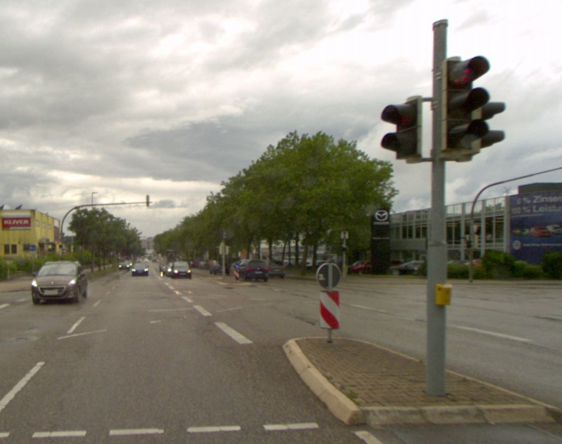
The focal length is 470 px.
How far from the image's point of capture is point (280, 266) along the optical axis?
43071 mm

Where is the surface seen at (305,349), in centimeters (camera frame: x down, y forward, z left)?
(208, 797, -31)

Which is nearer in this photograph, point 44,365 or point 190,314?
point 44,365

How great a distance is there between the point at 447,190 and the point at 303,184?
126 feet

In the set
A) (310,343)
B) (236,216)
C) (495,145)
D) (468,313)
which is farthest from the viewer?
(236,216)

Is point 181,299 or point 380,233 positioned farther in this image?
point 380,233

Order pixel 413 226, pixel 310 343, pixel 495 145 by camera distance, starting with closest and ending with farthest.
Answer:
pixel 495 145
pixel 310 343
pixel 413 226

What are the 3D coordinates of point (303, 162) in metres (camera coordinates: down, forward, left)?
(-5.17, 45.18, -1.30)

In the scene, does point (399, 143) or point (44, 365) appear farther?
point (44, 365)

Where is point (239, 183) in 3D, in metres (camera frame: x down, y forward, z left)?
(-4.38, 56.78, 5.43)

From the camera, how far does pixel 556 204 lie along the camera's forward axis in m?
43.5

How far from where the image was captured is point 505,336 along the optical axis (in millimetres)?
11172

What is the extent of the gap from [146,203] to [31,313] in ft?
70.1

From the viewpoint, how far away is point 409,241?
5841 cm

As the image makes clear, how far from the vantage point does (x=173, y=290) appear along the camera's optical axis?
933 inches

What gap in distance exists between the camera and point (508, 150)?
514cm

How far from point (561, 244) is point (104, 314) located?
38.9 meters

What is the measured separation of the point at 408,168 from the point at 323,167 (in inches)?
1595

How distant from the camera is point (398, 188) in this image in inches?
1920

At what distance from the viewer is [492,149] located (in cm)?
506

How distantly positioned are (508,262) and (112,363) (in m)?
34.8

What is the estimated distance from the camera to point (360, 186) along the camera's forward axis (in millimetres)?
45378

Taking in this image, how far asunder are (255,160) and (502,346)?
4696cm
